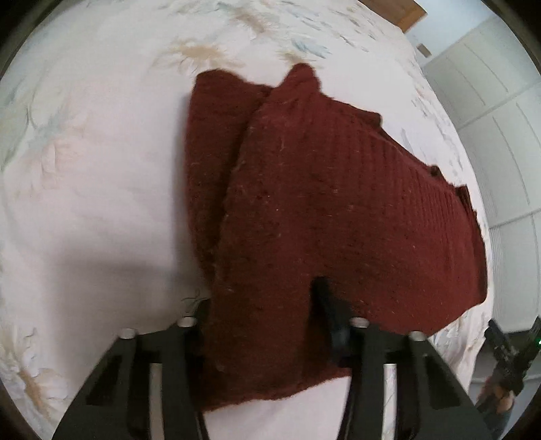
How far does the camera sit from the sweater at (338, 210) in cm?
12.6 cm
Tell me which of pixel (299, 179) and pixel (432, 197) sits nearer to the lens.
pixel (299, 179)
From where this photo was taken, how far away is pixel (217, 224) in cm?
10.0 cm
If you measured from the camera, would pixel (325, 242) or pixel (263, 77) be closer?
pixel (325, 242)
Checking: how far is the sweater at (338, 210) from pixel (336, 273) in cm?
4.0 cm
Give me the range from the camera to pixel (347, 254). Report lengths in cm.
12.2 cm
camera to pixel (336, 273) distance pls
Report lengths in cm.
11.8 cm
How far do you reckon pixel (432, 197) is from pixel (217, 224) in cm?
22.6 cm
